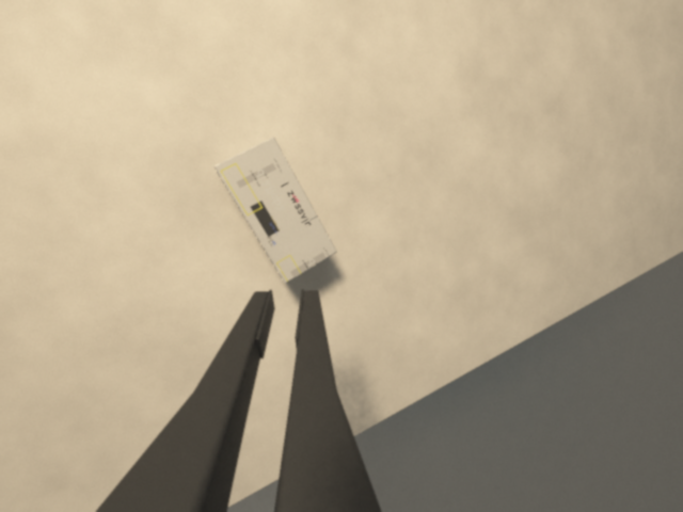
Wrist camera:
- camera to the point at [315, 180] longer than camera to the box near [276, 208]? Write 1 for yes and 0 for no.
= 1
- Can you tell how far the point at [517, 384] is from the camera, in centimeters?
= 119
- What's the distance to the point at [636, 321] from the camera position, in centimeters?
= 136
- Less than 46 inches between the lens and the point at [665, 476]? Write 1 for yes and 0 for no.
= 0
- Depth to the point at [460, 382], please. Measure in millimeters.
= 1110
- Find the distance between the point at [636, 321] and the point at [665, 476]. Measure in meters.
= 0.86
